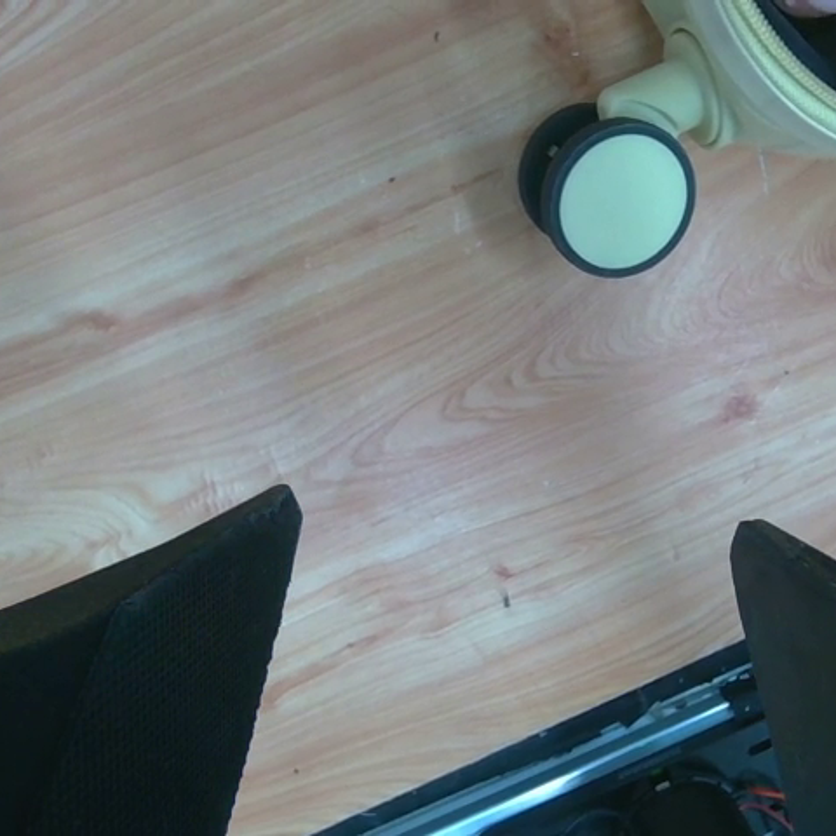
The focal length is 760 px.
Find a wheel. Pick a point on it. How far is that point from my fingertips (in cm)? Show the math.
Where the fingertips would meet: at (513, 519), depth ≈ 14.9 cm
Wheel: at (608, 190), depth ≈ 25.6 cm
Forward = object depth - fingertip depth = 25.6 - 14.9 = 10.7 cm
Right of the fingertips ≈ 3.2 cm
Down from the fingertips ≈ -9.9 cm
Straight-line distance = √(forward² + right² + down²) = √(10.7² + 3.2² + (-9.9)²) = 14.9 cm
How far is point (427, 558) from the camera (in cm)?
33.8
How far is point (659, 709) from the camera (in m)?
0.383
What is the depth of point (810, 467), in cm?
35.7
